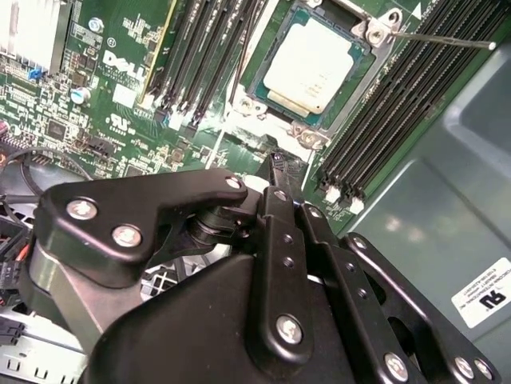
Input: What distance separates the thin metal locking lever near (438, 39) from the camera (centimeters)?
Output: 13.8 centimeters
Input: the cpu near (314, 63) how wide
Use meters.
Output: 0.042 meters
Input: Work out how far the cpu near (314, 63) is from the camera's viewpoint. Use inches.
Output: 7.2 inches
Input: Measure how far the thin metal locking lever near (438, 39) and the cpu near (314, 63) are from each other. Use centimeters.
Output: 6.5 centimeters
